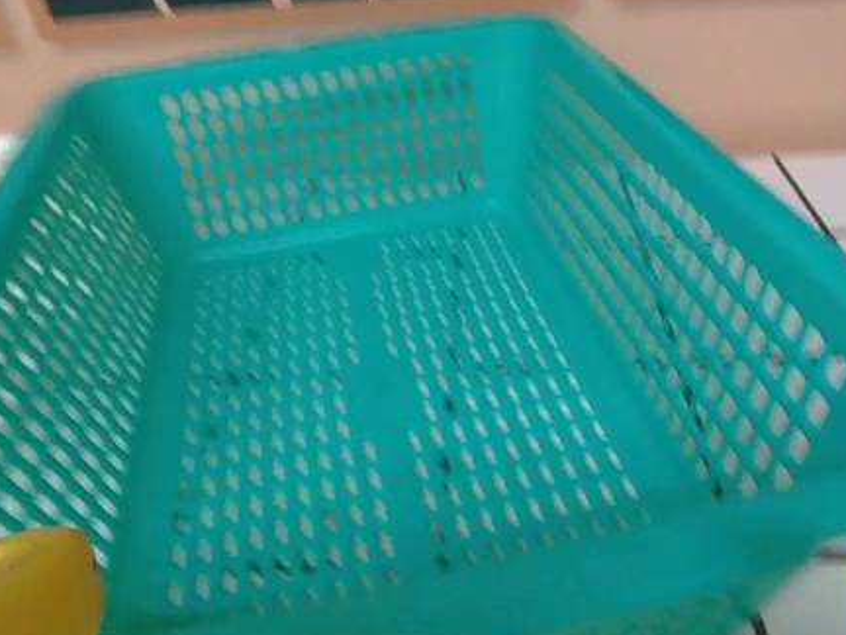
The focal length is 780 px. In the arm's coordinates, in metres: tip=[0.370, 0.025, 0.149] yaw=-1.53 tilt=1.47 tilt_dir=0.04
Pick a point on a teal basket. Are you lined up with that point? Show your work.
Teal basket: at (435, 390)
Where the gripper would land if lowered vertically: below the image
Offset right in the image ≈ -0.025 m
Offset up in the image ≈ 0.195 m
Image right, in the arm's axes = (cos(yaw), sin(yaw)) = (cos(-1.53), sin(-1.53)) = (0.041, -0.999)
Image up, in the arm's axes = (-sin(yaw), cos(yaw)) = (0.999, 0.041)
Move = offset right × image right + offset up × image up = -0.025 × (0.041, -0.999) + 0.195 × (0.999, 0.041) = (0.194, 0.033) m
Goal = tip + move = (0.370, 0.025) + (0.194, 0.033) = (0.564, 0.058) m
Distance to move = √(0.194² + 0.033²) = 0.197 m
Lined up (within 0.02 m)? 0.197 ≥ 0.02, so no
